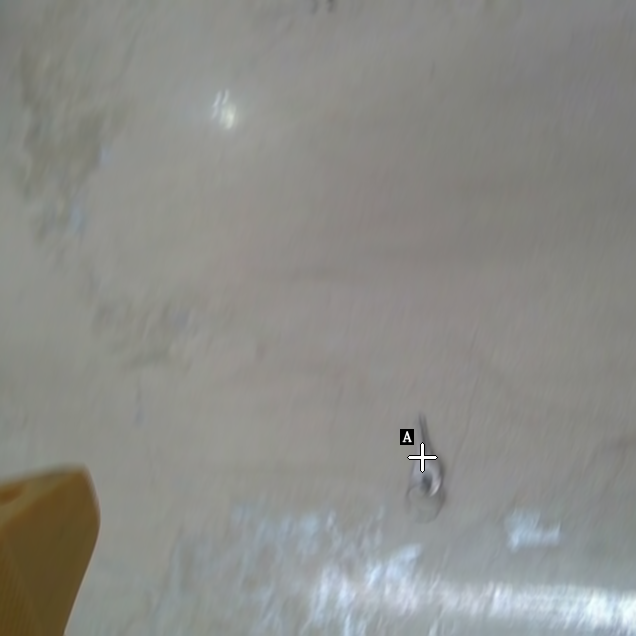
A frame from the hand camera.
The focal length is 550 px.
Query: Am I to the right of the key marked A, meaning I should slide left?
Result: No.
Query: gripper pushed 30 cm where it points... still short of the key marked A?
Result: No.
